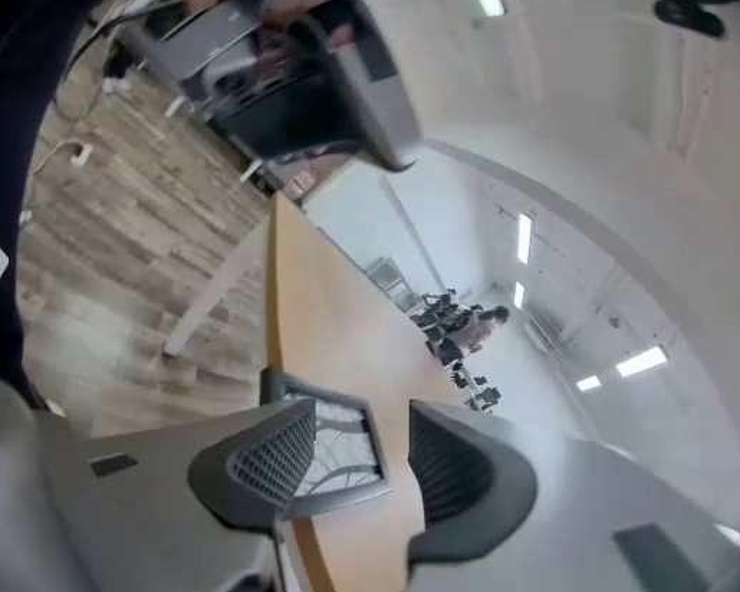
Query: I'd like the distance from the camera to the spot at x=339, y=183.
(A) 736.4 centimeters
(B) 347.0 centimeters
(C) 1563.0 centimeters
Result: B
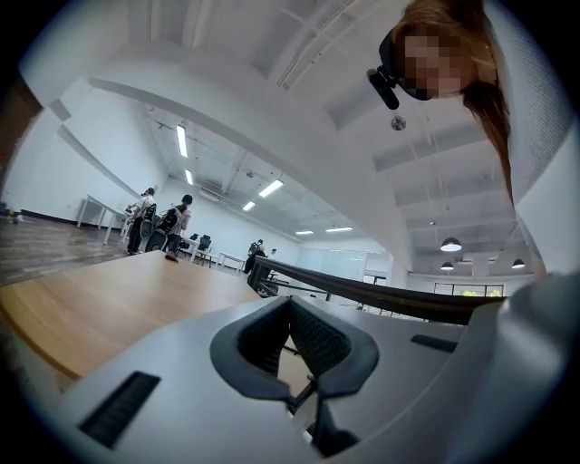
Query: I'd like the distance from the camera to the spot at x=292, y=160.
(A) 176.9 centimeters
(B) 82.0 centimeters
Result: A
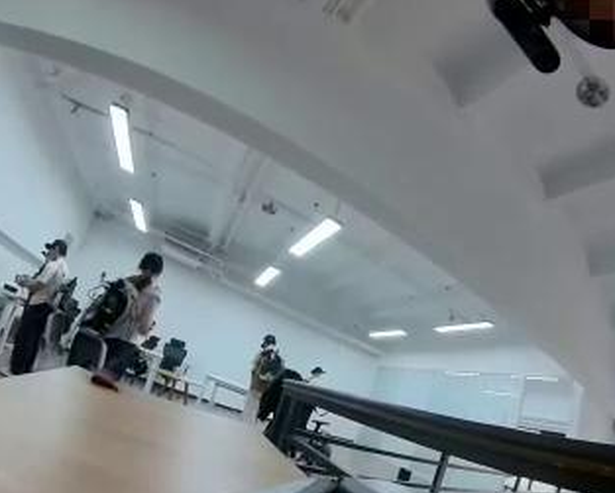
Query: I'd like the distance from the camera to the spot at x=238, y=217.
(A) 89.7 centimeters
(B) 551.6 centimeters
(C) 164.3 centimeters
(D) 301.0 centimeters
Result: B
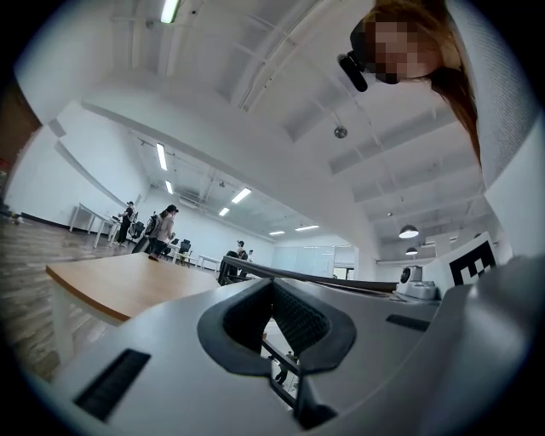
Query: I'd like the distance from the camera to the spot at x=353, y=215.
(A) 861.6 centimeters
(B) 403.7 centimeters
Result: B
